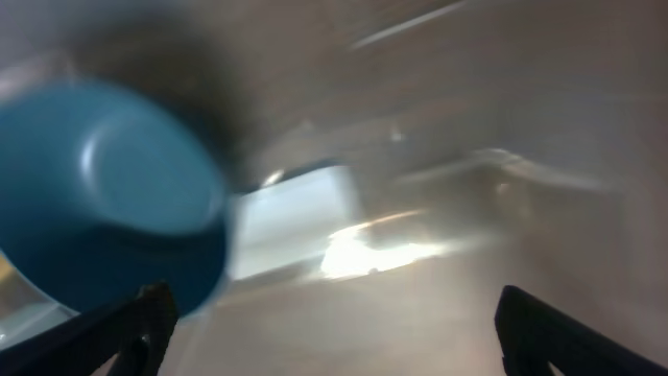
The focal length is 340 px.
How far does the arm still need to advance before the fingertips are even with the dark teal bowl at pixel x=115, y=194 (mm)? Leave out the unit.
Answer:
167
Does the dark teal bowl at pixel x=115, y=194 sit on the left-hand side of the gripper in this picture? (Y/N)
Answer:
Y.
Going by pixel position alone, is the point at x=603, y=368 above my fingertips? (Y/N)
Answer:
N.
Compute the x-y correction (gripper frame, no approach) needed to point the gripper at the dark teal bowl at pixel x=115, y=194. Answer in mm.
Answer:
left 172, down 46
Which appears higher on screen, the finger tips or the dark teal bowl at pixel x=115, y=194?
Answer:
The dark teal bowl at pixel x=115, y=194.
